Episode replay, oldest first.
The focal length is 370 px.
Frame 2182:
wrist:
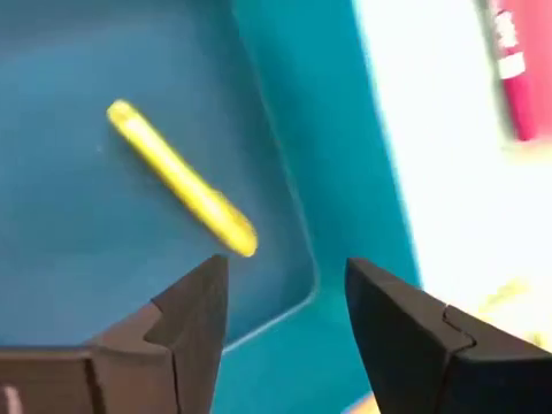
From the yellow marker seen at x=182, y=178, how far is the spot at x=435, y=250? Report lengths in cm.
17.8
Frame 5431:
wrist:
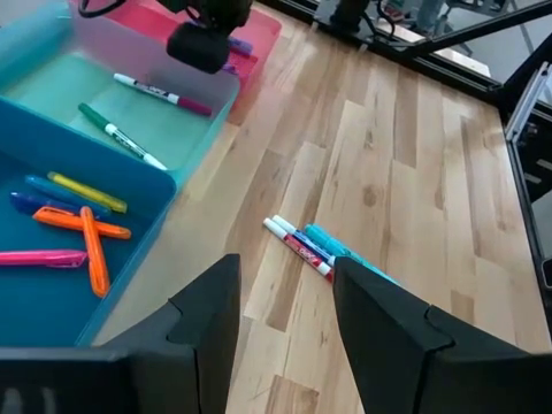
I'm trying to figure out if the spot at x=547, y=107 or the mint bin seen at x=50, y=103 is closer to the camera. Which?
mint bin seen at x=50, y=103
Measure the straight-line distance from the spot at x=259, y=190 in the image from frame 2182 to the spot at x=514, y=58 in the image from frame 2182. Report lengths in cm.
19.3
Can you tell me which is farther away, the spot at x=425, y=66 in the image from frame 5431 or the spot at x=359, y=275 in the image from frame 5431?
spot at x=425, y=66 in the image from frame 5431
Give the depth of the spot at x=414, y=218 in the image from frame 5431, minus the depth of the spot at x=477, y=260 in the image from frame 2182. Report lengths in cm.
23.7
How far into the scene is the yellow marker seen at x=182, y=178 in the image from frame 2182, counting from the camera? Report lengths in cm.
15.4
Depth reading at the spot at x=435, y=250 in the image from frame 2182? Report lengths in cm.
25.1
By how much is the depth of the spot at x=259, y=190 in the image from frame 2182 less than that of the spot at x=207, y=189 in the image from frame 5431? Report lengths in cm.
24.6
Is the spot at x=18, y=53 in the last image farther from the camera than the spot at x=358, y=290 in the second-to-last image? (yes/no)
Yes
